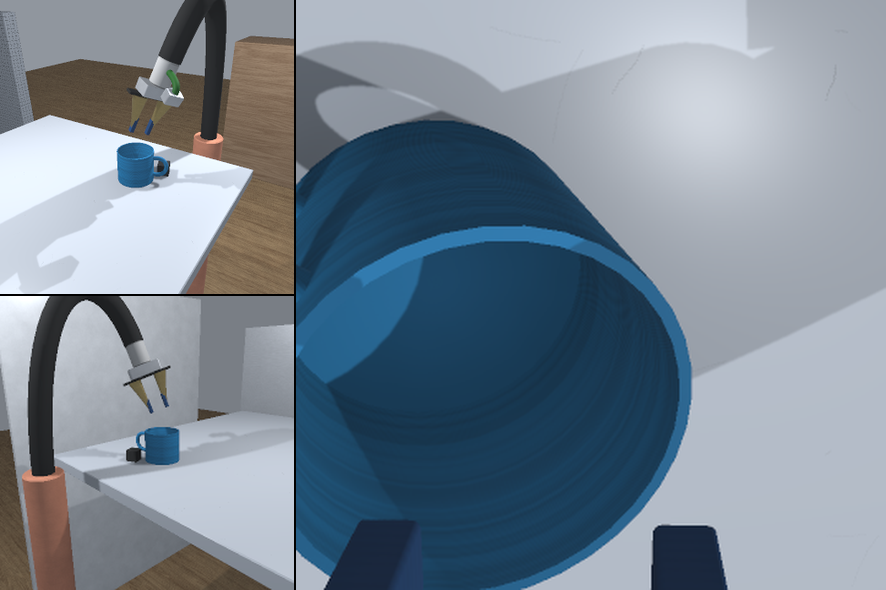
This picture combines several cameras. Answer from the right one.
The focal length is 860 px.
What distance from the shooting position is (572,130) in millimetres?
238

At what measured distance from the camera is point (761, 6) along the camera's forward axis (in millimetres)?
239

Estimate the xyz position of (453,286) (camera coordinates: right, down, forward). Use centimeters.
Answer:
(-3.8, -0.2, 24.3)

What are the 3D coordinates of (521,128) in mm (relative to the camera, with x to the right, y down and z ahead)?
(-19, -45, 233)

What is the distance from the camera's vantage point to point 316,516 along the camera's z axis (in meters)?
0.19

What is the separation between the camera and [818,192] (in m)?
0.27

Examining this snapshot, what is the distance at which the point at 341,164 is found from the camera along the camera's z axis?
208 millimetres

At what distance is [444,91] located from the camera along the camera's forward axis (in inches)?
8.77

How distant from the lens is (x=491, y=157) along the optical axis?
201 millimetres

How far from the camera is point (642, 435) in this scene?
0.676ft

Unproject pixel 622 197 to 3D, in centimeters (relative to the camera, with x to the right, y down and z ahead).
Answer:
(0.9, -2.9, 25.2)

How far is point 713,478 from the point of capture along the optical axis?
31.1cm
